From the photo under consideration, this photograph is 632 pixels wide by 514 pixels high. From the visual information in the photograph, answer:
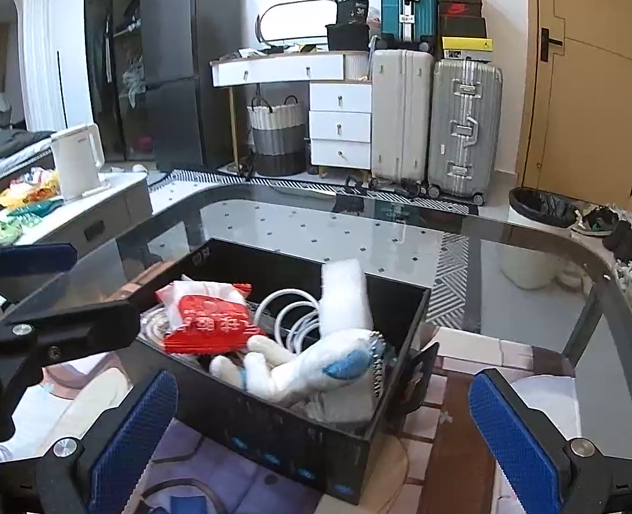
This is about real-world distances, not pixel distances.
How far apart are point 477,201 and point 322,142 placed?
899 millimetres

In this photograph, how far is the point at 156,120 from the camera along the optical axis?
2.237 meters

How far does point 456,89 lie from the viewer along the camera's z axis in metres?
1.486

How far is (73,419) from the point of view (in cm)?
20.1

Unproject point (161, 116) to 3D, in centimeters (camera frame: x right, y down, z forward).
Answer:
(-108.1, -99.3, 220.1)

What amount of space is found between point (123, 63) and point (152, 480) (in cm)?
297.0

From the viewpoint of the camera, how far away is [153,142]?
233.5 cm

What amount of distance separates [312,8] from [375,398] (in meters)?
2.368

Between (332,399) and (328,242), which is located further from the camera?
(328,242)

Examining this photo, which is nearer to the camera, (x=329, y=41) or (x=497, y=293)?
(x=497, y=293)

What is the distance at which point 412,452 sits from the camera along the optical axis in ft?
0.628

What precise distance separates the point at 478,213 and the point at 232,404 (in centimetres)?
171.8

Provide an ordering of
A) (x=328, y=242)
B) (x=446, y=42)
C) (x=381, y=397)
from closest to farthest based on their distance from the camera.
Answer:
1. (x=381, y=397)
2. (x=328, y=242)
3. (x=446, y=42)

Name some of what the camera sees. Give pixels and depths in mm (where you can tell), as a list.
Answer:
- black box [283, 437]: 153 mm
- coiled white cable [286, 311]
- glass table [540, 265]
- red-and-white bag [205, 315]: 192 mm
- white kettle [74, 161]: 923 mm

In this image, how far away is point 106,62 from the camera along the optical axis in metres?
2.199

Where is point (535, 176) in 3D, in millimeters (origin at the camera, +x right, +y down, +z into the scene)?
(1402, -533, 1950)

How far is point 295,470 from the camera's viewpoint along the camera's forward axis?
16.8 cm

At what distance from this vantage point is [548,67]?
5.173 feet
